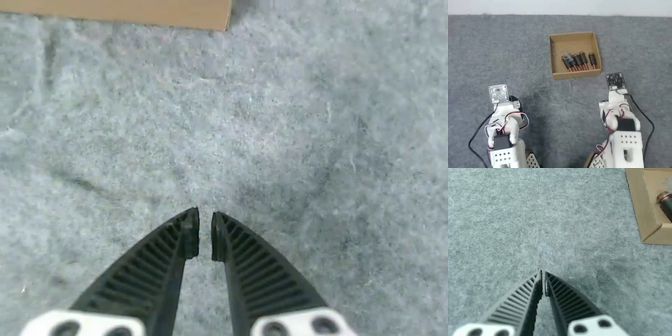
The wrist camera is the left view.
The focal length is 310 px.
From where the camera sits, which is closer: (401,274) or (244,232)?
(244,232)

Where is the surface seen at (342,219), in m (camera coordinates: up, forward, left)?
(-0.029, 0.180, -0.063)

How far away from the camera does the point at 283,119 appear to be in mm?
187

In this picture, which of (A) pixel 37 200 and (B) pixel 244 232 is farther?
(A) pixel 37 200

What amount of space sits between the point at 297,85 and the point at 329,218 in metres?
0.081

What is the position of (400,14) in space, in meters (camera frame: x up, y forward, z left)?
(0.101, 0.206, -0.111)

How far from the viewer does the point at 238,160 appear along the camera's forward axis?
18.1cm

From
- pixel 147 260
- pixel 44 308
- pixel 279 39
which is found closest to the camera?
pixel 147 260

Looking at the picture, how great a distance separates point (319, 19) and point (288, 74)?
0.141 feet

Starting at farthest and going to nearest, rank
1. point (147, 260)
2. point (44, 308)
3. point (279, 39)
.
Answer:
point (279, 39) → point (44, 308) → point (147, 260)

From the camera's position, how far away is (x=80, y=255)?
16.4cm

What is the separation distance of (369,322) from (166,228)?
131 millimetres

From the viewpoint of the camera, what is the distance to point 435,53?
204 millimetres

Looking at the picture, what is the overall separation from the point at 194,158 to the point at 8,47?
124mm

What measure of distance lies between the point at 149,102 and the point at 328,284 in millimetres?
143

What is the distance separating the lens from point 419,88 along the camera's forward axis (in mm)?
198

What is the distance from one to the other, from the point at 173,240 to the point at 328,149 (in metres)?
0.114

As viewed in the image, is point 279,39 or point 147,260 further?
point 279,39

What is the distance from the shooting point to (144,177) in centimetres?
17.4

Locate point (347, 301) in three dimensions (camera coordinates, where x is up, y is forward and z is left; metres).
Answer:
(-0.073, 0.173, -0.064)

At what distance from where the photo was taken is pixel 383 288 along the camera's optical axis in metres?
0.177

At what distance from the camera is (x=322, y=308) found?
3.13 inches

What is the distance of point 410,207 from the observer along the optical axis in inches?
7.29
